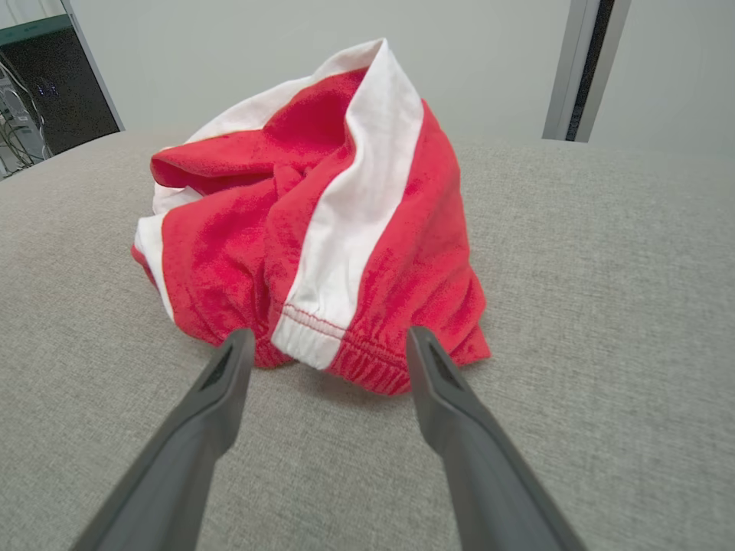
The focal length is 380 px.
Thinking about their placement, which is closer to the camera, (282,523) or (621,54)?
(282,523)

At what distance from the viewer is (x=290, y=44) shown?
0.587 meters

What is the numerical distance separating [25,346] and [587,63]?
2.086 ft

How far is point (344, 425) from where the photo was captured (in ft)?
0.458

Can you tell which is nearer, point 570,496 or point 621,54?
point 570,496

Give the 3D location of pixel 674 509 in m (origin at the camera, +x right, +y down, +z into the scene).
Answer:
(0.090, 0.069, 0.117)

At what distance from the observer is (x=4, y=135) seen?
115.2 centimetres

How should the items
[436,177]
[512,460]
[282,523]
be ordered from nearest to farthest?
[512,460]
[282,523]
[436,177]

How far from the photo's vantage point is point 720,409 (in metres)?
0.138

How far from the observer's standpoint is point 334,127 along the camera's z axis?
16.8cm

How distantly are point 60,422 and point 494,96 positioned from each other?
599 millimetres

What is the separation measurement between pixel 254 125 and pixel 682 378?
220 millimetres

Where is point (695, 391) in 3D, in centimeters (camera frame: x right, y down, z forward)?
(11.7, 4.1, 14.4)

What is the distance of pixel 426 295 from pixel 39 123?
61.71 inches

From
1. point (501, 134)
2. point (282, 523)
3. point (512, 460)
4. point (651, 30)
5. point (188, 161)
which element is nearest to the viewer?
point (512, 460)

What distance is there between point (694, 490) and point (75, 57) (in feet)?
5.536

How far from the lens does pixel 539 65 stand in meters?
0.508

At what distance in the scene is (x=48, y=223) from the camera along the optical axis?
280 mm

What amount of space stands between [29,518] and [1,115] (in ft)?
5.331

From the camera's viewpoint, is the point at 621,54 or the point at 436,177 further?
the point at 621,54

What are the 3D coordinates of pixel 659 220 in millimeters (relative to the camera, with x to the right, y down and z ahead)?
(162, -31, 225)

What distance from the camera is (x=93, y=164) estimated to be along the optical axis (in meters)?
0.396

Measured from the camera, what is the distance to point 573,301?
0.178 m
